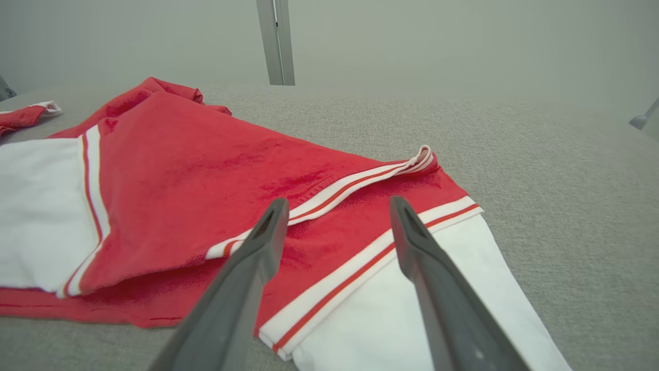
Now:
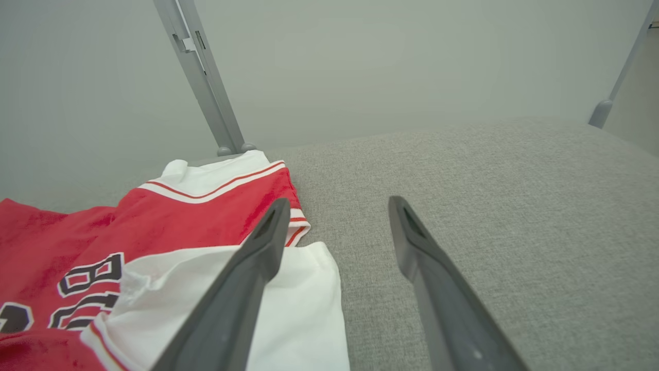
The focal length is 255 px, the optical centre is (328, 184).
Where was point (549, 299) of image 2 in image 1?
[565, 202]
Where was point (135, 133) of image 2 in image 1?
[197, 60]
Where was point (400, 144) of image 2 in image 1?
[455, 98]
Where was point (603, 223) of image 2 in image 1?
[615, 173]
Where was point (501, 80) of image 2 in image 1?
[548, 74]
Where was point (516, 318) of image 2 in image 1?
[539, 206]
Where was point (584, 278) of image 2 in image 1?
[593, 197]
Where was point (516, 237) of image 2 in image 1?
[546, 166]
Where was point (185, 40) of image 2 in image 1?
out of view
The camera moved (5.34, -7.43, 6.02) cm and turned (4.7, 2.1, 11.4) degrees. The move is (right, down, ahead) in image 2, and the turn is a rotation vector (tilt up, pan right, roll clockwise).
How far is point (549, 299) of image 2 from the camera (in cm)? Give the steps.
Match in image 1: (565, 202)
Lens distortion: too large to triangulate
Depth by eye ~ 14.6 cm
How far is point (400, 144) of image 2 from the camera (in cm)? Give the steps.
Match in image 1: (455, 98)
Lens distortion: small
With the camera's turn undone = (455, 98) rotated by (-4.7, -2.1, -11.4) degrees = (424, 100)
Shift in y = 100 - 144 = -44 px
Pixels from centre = 100 - 184 = -84 px
Depth = (focal length * move down - pixels from centre * move ahead) / shift = (255 * (-7.43) - (-84) * 6.02) / (-44) = (-1894.65 - (-505.68)) / (-44) = -1388.97 / (-44) = 31.6 cm
